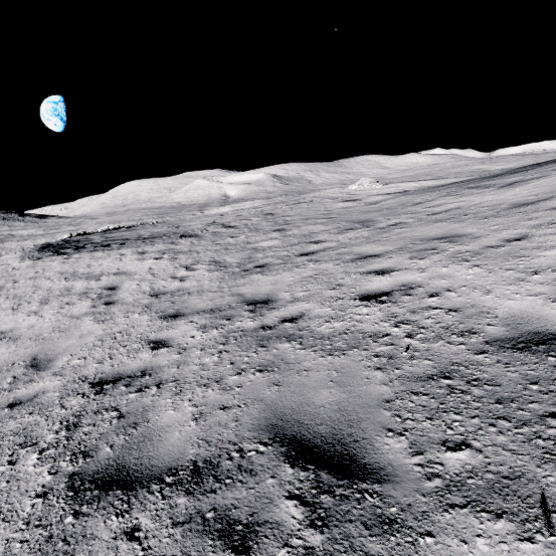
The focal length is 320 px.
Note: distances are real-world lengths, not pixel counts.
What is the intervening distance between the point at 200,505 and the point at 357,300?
11.8ft

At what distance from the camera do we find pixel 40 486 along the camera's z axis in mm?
2871

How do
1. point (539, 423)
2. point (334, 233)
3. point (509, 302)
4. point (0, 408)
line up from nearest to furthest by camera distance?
point (539, 423)
point (509, 302)
point (0, 408)
point (334, 233)

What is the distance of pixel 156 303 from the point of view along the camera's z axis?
7.85 metres

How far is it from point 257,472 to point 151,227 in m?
28.7

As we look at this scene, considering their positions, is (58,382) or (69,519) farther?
(58,382)

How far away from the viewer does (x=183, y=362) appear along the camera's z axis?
15.3 ft

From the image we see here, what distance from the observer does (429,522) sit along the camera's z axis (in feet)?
5.84

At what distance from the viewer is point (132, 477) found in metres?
2.68

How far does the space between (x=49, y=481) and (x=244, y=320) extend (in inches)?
130

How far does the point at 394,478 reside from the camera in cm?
209

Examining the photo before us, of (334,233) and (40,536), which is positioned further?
(334,233)

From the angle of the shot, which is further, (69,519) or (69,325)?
(69,325)

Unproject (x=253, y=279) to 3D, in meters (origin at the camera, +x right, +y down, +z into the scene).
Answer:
(-0.60, 0.02, 8.05)

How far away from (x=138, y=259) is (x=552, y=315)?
12.3 m

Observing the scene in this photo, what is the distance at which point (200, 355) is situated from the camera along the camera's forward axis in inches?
187

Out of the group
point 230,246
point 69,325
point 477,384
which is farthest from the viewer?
point 230,246

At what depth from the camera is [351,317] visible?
4.67m

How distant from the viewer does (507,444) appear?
2.13 meters

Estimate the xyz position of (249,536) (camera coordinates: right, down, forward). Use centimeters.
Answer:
(-16, 151, 194)

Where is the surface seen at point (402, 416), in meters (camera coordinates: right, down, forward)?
(1.00, 1.11, 2.59)

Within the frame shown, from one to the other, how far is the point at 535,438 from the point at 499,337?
1.46m

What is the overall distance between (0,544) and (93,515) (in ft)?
2.14
